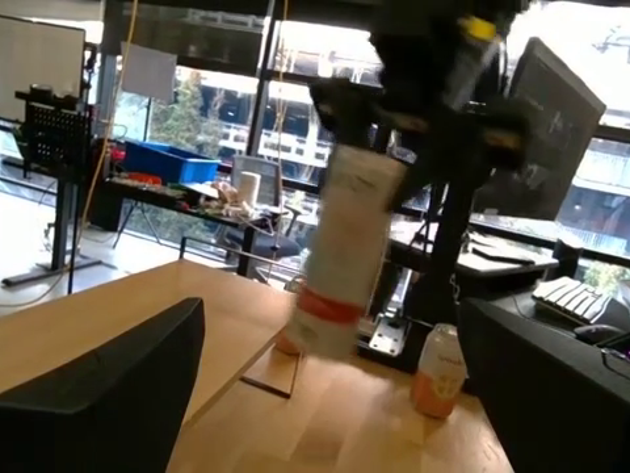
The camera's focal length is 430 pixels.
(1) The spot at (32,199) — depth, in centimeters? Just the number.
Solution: 391.6
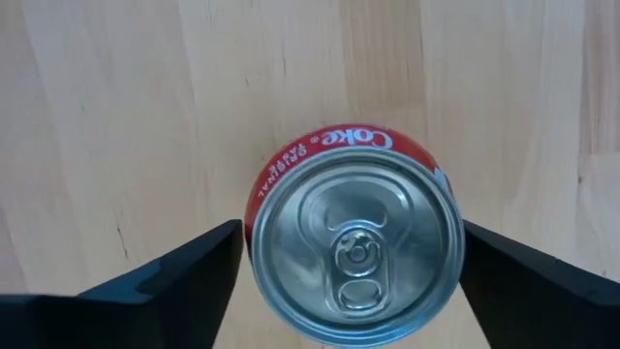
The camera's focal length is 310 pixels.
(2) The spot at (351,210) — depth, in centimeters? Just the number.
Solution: 8.7
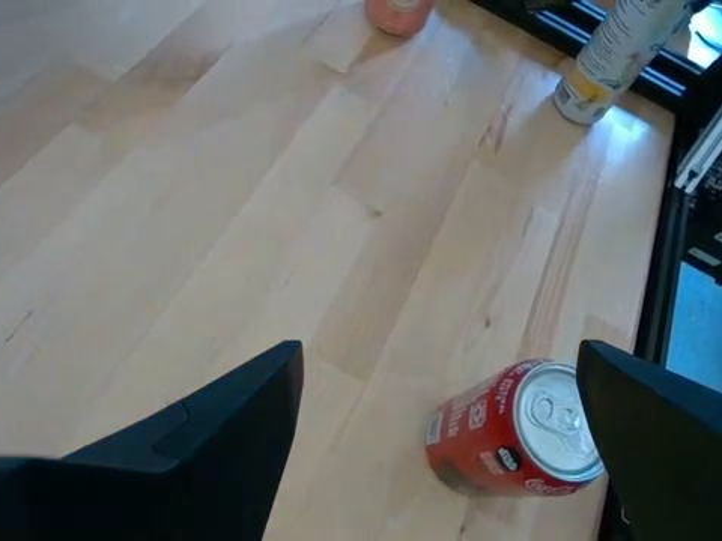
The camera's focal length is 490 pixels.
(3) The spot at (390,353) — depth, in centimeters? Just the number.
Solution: 34.4
